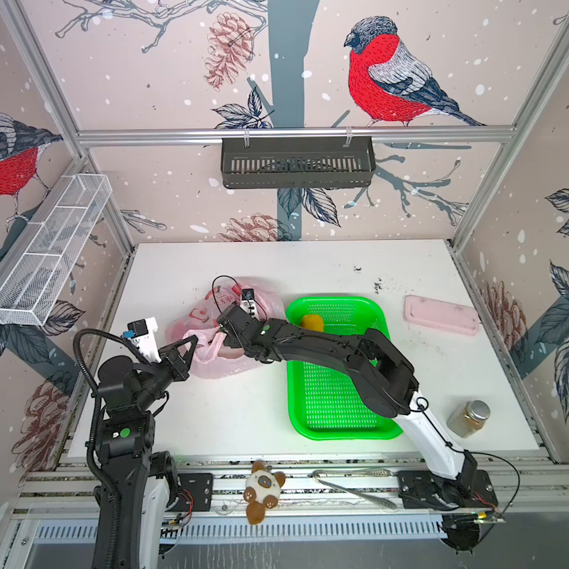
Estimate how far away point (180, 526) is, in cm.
70.6
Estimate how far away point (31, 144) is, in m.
0.83
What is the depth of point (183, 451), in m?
0.81
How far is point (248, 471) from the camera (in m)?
0.77
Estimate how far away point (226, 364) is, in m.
0.83
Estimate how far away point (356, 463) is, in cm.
80.9
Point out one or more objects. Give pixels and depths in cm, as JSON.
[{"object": "brown white plush toy", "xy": [263, 487], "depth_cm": 72.6}, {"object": "metal tongs", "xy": [316, 474], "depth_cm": 77.0}, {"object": "black hanging wire basket", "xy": [247, 162], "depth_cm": 97.4}, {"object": "small glass jar", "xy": [472, 418], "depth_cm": 75.3}, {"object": "white wire mesh shelf", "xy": [28, 293], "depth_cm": 71.8}]
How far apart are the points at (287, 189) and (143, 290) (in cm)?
57.9
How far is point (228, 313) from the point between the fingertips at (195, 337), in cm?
9.7
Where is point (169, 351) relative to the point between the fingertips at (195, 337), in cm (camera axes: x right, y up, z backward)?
-2.6, -0.8, 9.8
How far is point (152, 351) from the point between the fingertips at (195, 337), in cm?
10.7
